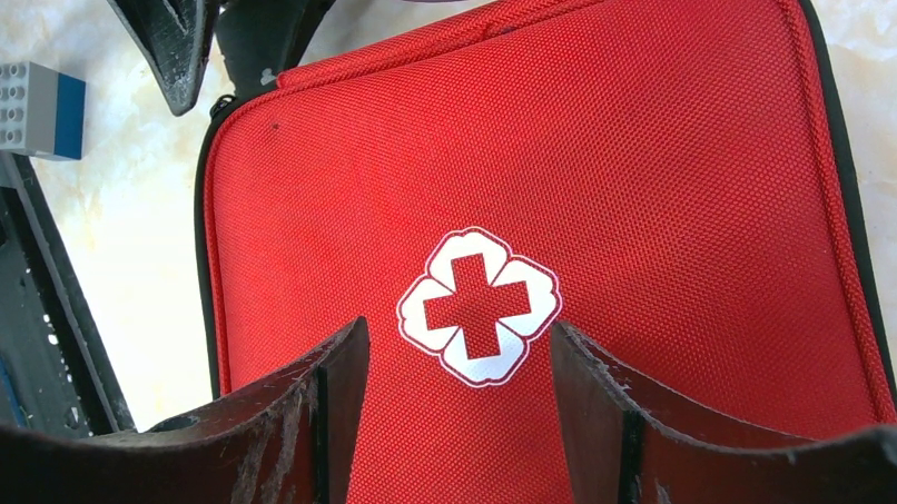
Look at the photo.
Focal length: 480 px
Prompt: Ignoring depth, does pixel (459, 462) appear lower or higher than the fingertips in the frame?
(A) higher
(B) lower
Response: B

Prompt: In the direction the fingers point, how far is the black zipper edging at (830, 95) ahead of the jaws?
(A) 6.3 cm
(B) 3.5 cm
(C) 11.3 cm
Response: A

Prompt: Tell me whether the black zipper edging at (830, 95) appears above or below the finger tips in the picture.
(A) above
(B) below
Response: A

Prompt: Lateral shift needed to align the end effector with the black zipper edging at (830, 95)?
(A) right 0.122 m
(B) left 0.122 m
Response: A

